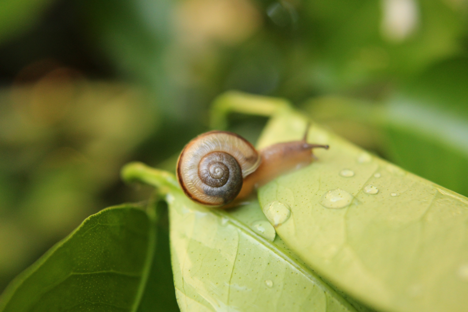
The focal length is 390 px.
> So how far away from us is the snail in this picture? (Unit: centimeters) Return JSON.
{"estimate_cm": 6.7}
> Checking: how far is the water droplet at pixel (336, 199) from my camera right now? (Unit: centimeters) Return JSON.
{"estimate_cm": 5.3}
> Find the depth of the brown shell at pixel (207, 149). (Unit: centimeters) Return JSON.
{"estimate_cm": 6.7}
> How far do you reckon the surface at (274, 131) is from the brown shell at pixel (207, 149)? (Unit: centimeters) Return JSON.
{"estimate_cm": 1.5}
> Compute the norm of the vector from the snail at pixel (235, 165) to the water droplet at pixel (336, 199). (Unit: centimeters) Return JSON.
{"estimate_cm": 2.0}
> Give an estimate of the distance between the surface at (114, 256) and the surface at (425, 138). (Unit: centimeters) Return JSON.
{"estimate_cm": 6.3}
